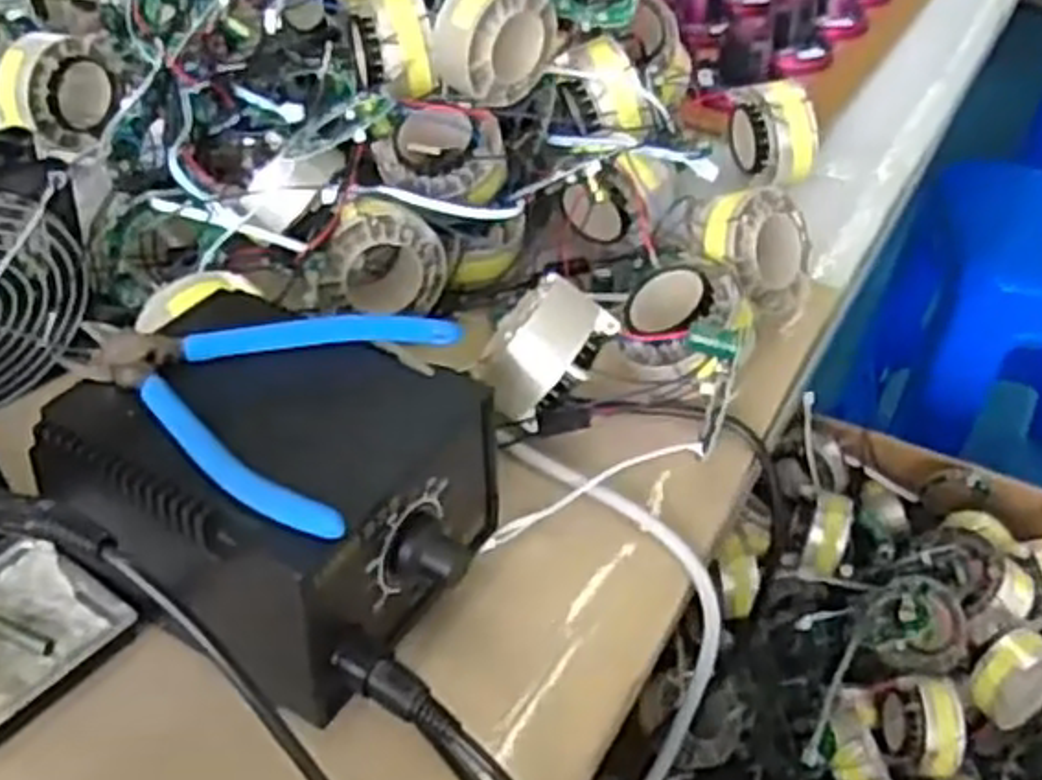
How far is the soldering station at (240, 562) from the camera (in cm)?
43.7
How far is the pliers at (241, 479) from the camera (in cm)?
42.1
